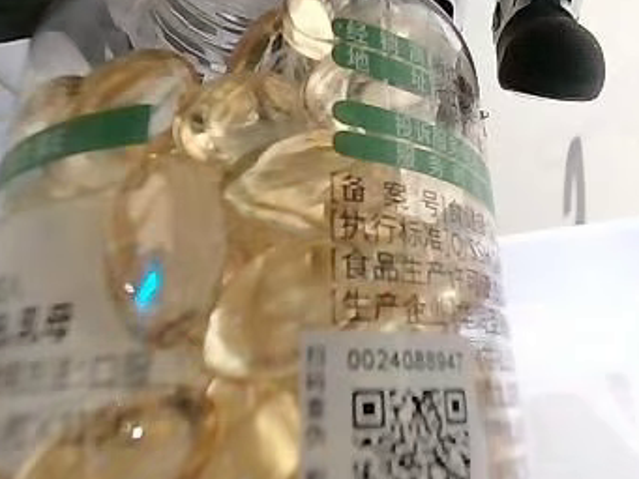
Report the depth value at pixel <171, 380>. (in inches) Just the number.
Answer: 3.4
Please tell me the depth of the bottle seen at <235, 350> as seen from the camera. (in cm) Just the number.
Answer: 8.7
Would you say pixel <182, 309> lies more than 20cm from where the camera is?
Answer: no
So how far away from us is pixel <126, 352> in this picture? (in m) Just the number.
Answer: 0.087
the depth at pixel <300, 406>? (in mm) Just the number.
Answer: 86
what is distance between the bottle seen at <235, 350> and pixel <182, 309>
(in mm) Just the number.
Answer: 10
